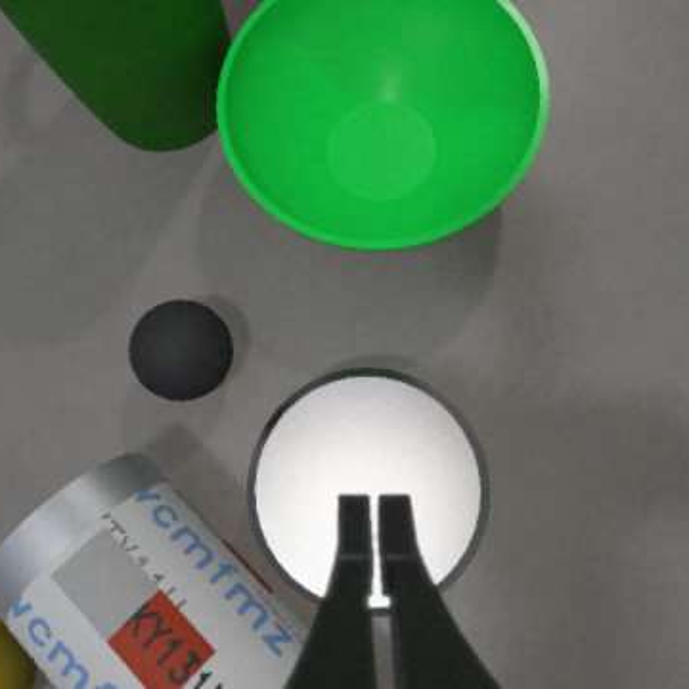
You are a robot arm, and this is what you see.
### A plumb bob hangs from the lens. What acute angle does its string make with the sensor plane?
77 degrees

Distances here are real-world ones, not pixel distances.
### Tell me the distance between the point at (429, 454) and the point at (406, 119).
6 inches

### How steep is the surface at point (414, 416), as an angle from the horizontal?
0 degrees

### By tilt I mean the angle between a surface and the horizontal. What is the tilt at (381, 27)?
46 degrees

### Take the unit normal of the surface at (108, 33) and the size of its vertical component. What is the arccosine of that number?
89 degrees

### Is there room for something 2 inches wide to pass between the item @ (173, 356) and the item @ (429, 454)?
no

